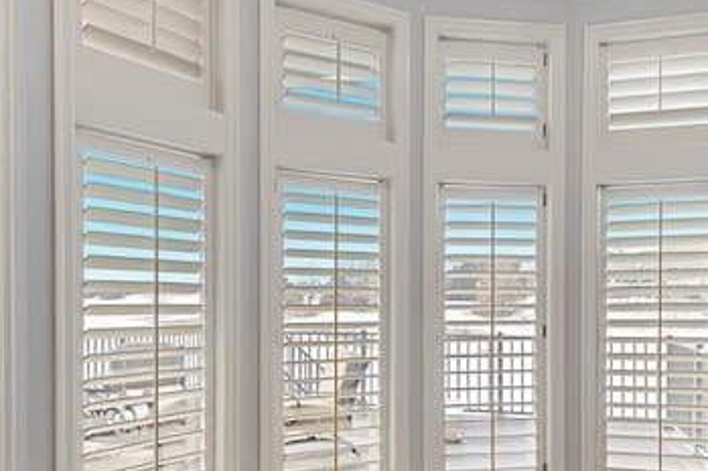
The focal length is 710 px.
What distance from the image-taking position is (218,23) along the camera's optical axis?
3.55m

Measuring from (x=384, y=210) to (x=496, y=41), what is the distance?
4.02 ft

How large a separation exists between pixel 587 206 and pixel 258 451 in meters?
2.35

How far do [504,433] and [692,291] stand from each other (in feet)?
4.45

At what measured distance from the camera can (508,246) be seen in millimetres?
4182

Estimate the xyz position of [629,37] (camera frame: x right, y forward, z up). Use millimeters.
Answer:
(1615, 4234, 1144)

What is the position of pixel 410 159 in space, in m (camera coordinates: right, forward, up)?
(0.33, 4.11, 0.42)

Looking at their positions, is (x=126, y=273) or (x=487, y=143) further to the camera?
(x=487, y=143)

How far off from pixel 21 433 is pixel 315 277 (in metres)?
1.65

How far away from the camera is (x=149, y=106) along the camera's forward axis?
311 cm

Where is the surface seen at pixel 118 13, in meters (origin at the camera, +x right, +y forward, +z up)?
(-0.97, 3.12, 0.91)

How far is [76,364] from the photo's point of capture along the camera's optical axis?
2.76 metres

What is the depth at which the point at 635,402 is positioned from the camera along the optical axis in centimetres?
403

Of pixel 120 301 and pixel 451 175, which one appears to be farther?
pixel 451 175

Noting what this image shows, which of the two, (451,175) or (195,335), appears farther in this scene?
(451,175)

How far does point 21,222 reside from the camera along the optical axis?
8.59 ft

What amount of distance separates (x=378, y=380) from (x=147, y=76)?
1954mm

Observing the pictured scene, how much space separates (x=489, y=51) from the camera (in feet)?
14.1

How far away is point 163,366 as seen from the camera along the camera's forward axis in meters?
3.12

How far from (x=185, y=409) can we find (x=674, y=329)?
9.04 feet

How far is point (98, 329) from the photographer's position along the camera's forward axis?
2.87 m
